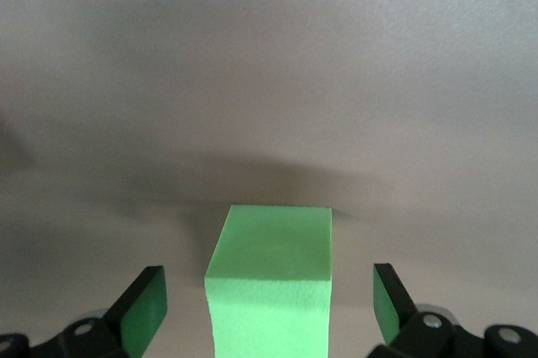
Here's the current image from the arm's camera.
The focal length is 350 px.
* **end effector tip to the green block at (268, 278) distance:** 1.3 centimeters.
